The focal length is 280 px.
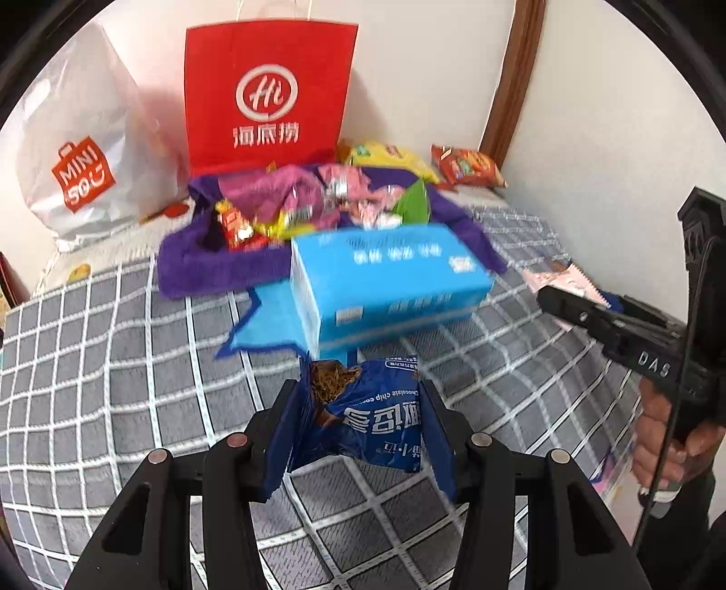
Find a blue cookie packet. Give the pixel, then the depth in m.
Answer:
[372,413], 0.104 m

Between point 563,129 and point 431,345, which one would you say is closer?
point 431,345

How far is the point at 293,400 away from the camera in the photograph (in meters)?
0.101

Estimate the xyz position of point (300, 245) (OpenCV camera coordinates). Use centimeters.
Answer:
(-4.4, -5.4, 20.8)

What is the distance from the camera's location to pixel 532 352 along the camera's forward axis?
9.69 inches

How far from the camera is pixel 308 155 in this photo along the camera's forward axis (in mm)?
368

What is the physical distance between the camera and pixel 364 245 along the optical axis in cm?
21.4

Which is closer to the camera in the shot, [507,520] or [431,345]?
[507,520]

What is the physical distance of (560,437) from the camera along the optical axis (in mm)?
189

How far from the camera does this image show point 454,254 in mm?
229

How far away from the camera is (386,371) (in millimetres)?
116

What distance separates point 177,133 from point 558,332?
604 mm

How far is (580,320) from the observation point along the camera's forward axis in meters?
0.131

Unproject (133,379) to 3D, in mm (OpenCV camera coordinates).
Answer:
(-179, 51, 165)

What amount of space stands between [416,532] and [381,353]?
0.140m

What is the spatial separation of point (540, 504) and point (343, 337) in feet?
0.533

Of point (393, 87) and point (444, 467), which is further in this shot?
point (393, 87)

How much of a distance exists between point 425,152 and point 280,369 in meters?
0.608
